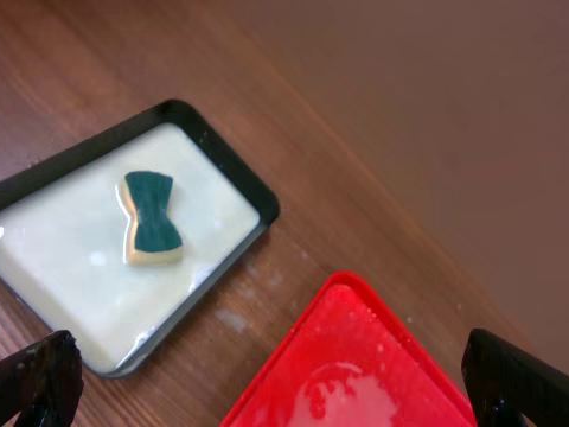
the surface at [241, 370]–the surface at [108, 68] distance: 38 cm
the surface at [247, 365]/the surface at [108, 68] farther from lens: The surface at [108, 68]
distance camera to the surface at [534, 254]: 59 cm
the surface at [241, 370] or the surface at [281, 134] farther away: The surface at [281, 134]
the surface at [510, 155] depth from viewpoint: 54 cm
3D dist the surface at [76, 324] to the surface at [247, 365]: 17 cm
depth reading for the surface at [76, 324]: 32 cm
